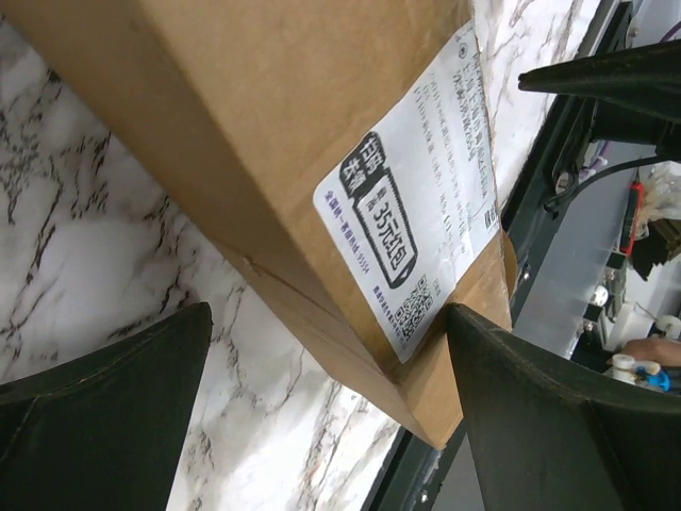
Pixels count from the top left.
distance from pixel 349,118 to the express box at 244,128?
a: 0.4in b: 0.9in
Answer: b
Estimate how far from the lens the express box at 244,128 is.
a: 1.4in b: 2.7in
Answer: b
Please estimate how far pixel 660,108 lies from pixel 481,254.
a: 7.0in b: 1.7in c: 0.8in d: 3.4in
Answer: d
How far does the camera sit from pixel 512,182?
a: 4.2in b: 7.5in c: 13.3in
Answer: c
